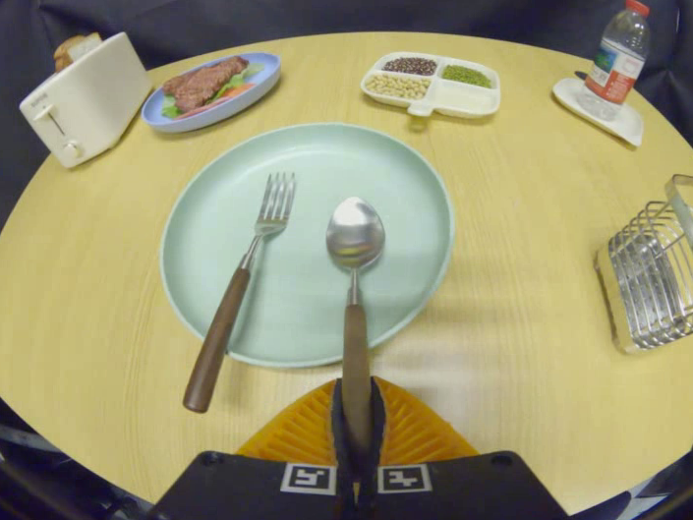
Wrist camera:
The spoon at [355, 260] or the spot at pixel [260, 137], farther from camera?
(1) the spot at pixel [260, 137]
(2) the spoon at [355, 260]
(1)
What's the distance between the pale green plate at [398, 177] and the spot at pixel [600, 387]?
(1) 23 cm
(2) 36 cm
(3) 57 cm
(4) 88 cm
(1)
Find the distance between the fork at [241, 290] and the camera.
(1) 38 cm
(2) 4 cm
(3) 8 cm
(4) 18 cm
(4)
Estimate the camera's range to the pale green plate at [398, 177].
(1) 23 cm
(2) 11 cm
(1)
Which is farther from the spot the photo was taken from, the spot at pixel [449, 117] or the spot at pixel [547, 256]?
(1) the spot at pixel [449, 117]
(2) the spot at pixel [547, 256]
(1)
